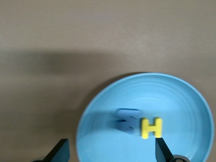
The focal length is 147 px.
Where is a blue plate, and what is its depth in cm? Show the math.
Pixel: (189, 105)
Endpoints: (78, 124), (213, 124)
Apparent size = 213 − 78 = 135 px
Real size ≈ 19.1 cm
Depth = focal length × real size ÷ apparent size = 147 × 19.1 ÷ 135 = 20.8 cm
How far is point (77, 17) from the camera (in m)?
0.189
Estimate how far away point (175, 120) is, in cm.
22.7
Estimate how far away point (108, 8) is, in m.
0.191
